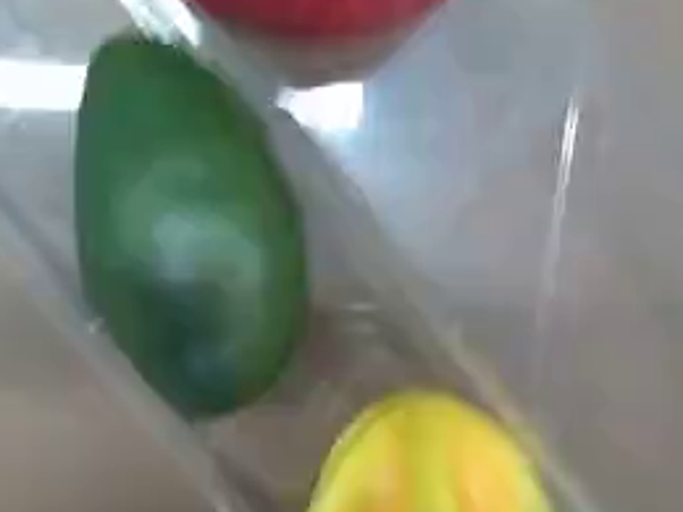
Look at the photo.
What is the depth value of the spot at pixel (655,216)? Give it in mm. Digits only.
332

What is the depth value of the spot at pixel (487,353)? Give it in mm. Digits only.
331

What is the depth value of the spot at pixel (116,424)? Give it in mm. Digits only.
324

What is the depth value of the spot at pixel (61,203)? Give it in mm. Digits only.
318

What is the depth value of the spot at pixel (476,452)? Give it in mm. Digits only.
253

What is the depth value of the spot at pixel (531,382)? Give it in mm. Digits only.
332

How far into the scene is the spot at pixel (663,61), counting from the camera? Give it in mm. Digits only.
329

